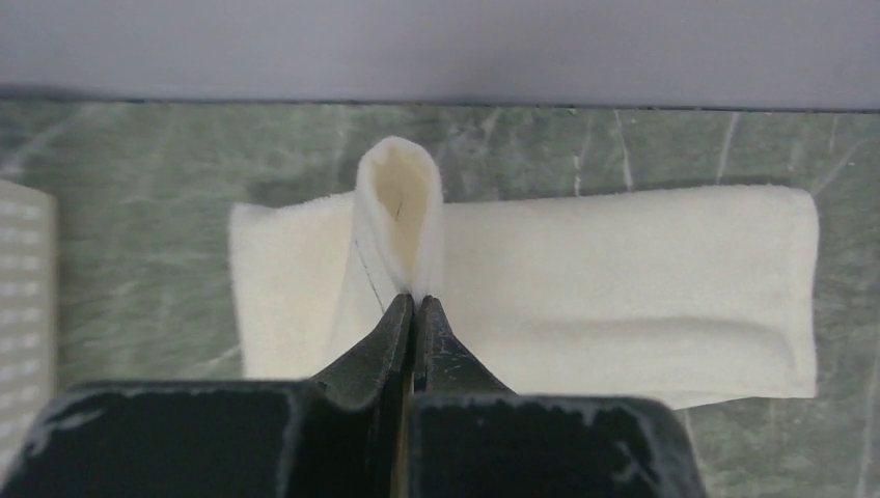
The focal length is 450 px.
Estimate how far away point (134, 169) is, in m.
0.287
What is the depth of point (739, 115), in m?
0.326
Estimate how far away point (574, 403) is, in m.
0.033
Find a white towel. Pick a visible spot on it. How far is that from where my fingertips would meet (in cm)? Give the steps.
Where the fingertips would meet: at (420, 304), depth ≈ 14.9 cm
White towel: at (633, 295), depth ≈ 31.1 cm
Forward = object depth − fingertip depth = 31.1 − 14.9 = 16.2 cm
Right of the fingertips ≈ 14.2 cm
Down from the fingertips ≈ 1.3 cm
Total distance = √(forward² + right² + down²) = √(16.2² + 14.2² + 1.3²) = 21.6 cm
